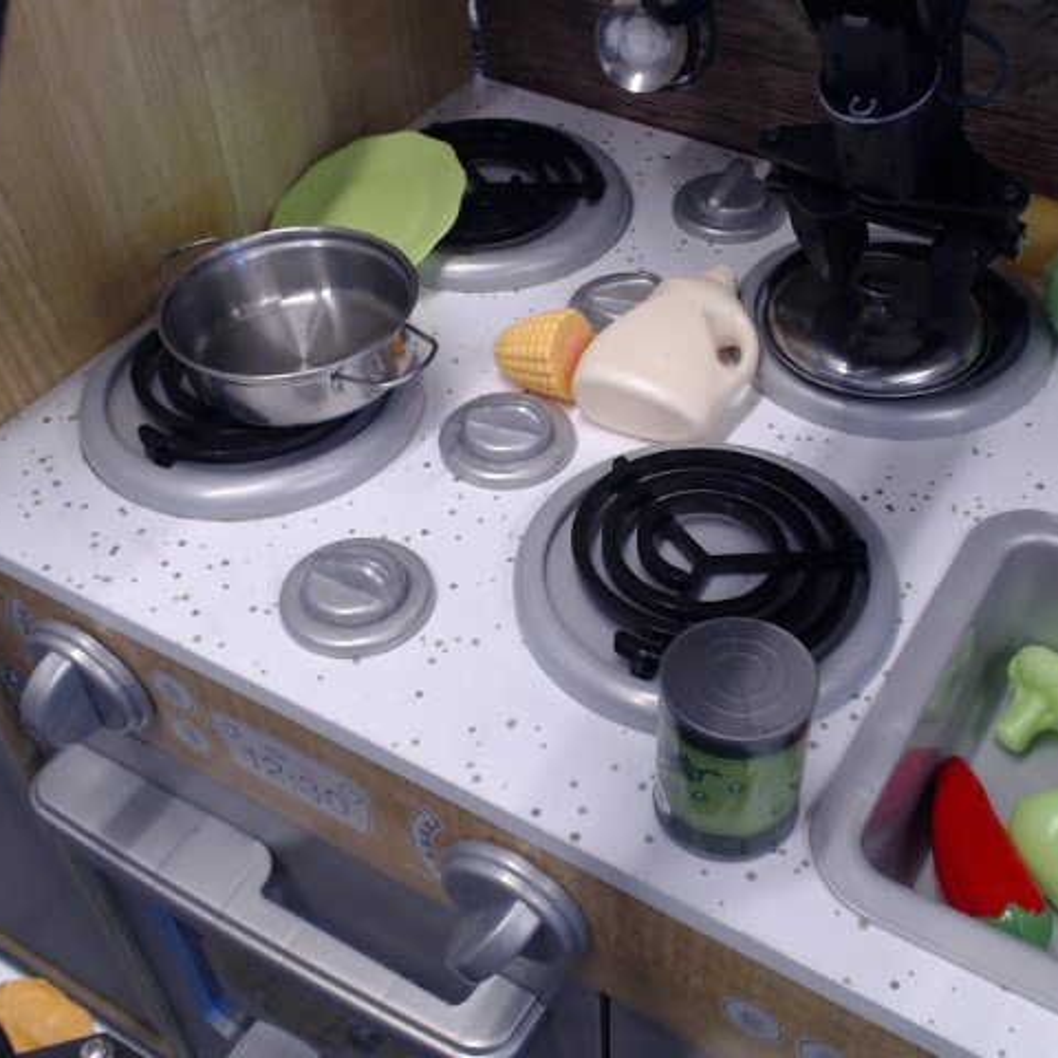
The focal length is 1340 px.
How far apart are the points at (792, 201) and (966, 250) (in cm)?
7.1
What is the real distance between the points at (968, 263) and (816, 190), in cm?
6.5
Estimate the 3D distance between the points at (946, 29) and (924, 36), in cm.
1.3
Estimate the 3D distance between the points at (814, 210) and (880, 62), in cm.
8.5
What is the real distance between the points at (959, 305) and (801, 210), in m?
0.071
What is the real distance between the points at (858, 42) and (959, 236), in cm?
8.8
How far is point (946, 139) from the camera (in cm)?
48.6
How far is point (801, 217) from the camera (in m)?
0.516
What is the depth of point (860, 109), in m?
0.442
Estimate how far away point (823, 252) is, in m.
0.529
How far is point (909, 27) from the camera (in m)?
0.420
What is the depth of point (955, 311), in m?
0.518
